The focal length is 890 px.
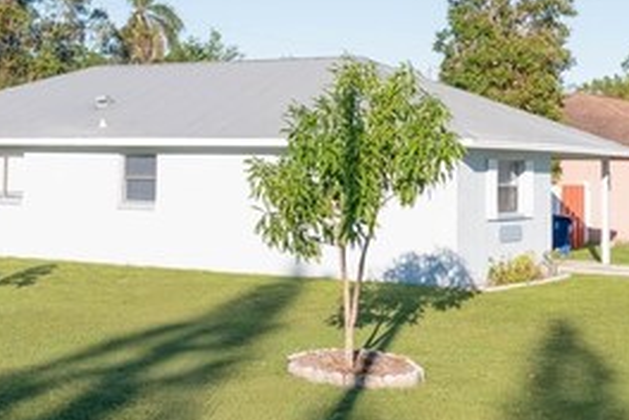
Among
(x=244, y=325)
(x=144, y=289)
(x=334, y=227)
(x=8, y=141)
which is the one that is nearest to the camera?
(x=334, y=227)

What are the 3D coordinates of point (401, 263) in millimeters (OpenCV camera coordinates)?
(1739, 1063, 17926)

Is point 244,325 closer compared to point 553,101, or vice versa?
point 244,325

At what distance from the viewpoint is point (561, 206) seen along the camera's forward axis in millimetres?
27302

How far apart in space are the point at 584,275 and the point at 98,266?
1064 centimetres

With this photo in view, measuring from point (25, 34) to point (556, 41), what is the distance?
95.2 feet

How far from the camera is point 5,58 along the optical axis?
49.7 meters

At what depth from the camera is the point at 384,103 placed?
31.0 ft

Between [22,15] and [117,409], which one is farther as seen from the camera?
[22,15]

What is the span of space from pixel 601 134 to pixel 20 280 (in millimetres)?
18855

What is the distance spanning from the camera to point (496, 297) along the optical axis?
53.7 feet

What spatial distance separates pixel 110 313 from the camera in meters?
13.6

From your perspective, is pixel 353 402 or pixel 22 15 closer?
pixel 353 402

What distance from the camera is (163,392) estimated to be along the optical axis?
891cm

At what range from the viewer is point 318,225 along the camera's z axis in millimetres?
9744

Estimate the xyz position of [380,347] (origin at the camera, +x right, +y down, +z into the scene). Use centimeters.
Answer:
(83, 174, 1144)

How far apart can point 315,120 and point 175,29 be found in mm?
41613

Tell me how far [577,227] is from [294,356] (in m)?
18.7

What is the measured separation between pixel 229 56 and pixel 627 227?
96.8 ft

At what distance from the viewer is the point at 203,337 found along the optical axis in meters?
11.9

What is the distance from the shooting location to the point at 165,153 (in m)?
19.4

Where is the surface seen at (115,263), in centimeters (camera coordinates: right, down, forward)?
(-440, 117, 1981)

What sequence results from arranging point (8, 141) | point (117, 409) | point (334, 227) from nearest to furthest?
point (117, 409)
point (334, 227)
point (8, 141)
